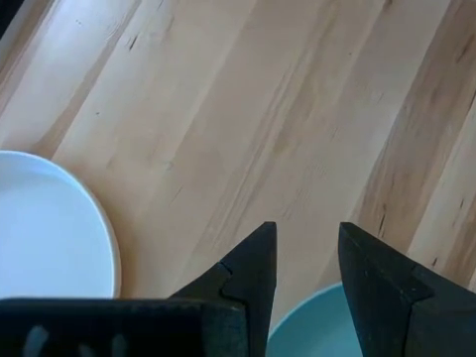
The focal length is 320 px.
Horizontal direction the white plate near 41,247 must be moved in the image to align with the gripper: right.
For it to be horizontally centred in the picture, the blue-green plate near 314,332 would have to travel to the left.
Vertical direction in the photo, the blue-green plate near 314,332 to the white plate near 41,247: up.
